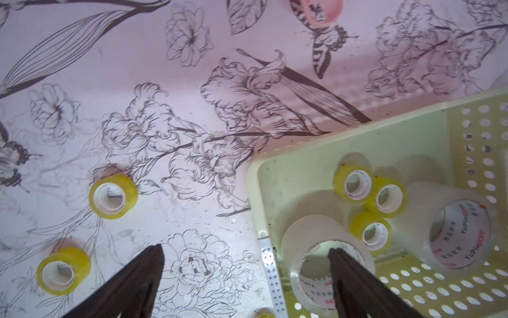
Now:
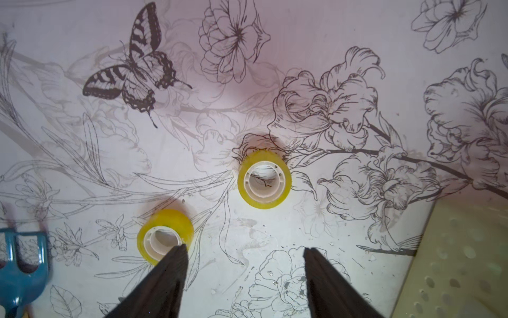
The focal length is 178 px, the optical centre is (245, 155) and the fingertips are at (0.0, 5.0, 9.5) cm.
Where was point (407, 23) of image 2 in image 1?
[163, 57]
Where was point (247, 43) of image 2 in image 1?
[66, 112]
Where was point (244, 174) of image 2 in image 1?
[93, 199]
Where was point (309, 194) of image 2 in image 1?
[160, 193]
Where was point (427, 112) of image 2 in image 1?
[210, 103]
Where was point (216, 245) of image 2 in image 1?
[111, 260]
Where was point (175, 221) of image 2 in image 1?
[63, 255]
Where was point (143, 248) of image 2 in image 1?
[45, 285]
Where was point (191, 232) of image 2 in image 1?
[86, 258]
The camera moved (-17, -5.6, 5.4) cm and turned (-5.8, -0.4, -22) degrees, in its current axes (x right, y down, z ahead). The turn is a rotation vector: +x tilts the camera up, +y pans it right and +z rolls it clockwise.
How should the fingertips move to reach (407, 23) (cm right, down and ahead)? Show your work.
In image 1: (163, 57)
Lens distortion: small
Without the rotation = (163, 57) rotated by (5.8, 0.4, 22) degrees = (208, 7)
Parallax in x = 208 − 407 = -199 px
Pixels from centre = 208 − 245 = -37 px
Depth = (focal length × move right − pixels from centre × move ahead) ÷ parallax = (178 × (-17) − (-37) × 5.4) ÷ (-199) = (-3026 − (-199.8)) ÷ (-199) = -2826.2 ÷ (-199) = 14.2 cm
Right of the camera ≈ 13.0 cm
Down from the camera ≈ -9.9 cm
Offset = (right, down, depth) − fingertips = (13.0, -9.9, 14.2) − (0.0, 5.0, 9.5) = (13.0, -14.9, 4.7) cm
Is that point where the fingertips would close? no
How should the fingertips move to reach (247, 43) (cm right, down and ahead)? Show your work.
In image 1: (66, 112)
Lens distortion: small
Without the rotation = (66, 112) rotated by (5.8, 0.4, 22) degrees = (93, 26)
Parallax in x = 93 − 247 = -154 px
Pixels from centre = 93 − 245 = -152 px
Depth = (focal length × move right − pixels from centre × move ahead) ÷ parallax = (178 × (-17) − (-152) × 5.4) ÷ (-154) = (-3026 − (-820.8)) ÷ (-154) = -2205.2 ÷ (-154) = 14.3 cm
Right of the camera ≈ 0.2 cm
Down from the camera ≈ -8.4 cm
Offset = (right, down, depth) − fingertips = (0.2, -8.4, 14.3) − (0.0, 5.0, 9.5) = (0.2, -13.4, 4.8) cm
Is that point where the fingertips would close? no
